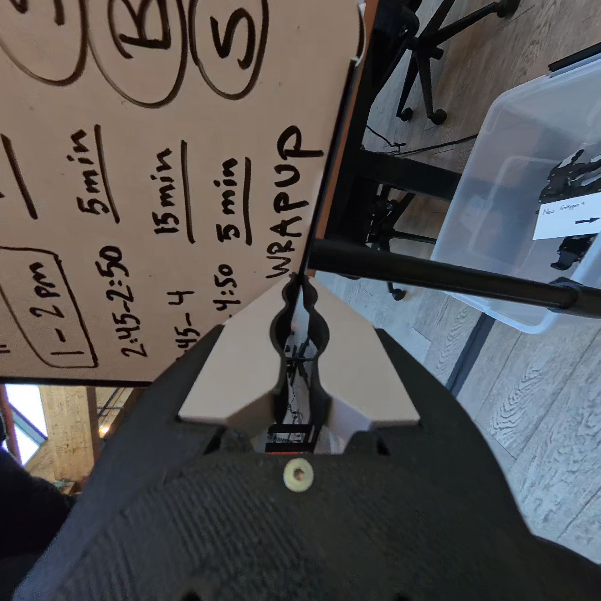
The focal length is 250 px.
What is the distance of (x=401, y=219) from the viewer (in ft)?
5.26

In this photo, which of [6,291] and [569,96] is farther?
[569,96]

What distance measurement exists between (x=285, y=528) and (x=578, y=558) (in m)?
0.61

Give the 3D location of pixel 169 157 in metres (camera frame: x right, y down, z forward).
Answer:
(-0.055, -0.061, 0.107)

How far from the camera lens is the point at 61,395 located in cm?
342.0

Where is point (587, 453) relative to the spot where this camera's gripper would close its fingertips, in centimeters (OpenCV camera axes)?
(76.4, 42.1, 51.8)

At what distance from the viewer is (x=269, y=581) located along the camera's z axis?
0.124 ft

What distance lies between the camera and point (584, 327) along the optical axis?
70.6cm

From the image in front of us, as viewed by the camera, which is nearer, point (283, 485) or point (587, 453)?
point (283, 485)

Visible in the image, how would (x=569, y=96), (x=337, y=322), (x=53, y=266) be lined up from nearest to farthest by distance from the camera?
(x=337, y=322) < (x=53, y=266) < (x=569, y=96)

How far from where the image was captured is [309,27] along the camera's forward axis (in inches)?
3.43

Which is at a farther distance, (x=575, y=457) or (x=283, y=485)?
(x=575, y=457)

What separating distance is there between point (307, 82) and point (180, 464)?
12.7 cm

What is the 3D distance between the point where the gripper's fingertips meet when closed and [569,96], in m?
0.90

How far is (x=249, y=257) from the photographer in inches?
5.20

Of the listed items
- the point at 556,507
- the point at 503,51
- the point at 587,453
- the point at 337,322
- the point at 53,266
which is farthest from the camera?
the point at 503,51

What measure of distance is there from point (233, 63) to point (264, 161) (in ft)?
0.11

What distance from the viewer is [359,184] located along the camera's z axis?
114.3 centimetres

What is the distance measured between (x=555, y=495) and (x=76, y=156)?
3.956 ft

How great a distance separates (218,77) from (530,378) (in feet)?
3.66

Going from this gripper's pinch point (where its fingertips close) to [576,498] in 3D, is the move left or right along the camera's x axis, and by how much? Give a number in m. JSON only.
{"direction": "right", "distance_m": 0.746}

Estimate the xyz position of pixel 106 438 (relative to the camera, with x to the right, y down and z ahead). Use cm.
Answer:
(-333.0, 236.9, 432.3)

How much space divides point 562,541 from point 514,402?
14.10 inches

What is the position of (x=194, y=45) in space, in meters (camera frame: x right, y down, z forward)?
(-0.038, -0.090, 0.089)

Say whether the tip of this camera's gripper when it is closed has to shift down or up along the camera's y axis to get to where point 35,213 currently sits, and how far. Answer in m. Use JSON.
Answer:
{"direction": "up", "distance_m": 0.025}

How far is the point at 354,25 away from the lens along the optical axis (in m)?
0.09

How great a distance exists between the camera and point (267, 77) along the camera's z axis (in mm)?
94
